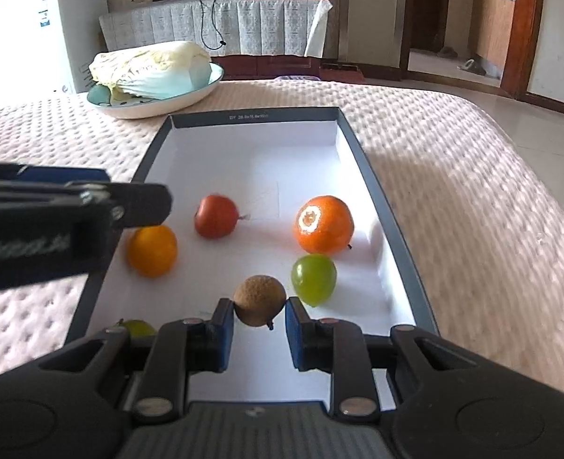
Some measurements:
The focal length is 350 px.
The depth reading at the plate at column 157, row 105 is 391 millimeters.
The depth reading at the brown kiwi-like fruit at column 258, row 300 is 141 millimeters.
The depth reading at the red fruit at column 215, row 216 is 230 millimeters.
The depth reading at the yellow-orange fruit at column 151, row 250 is 208 millimeters.
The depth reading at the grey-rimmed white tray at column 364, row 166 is 259 millimeters.
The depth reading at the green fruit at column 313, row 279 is 194 millimeters.
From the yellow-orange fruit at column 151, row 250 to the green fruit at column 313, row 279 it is 101 millimeters.
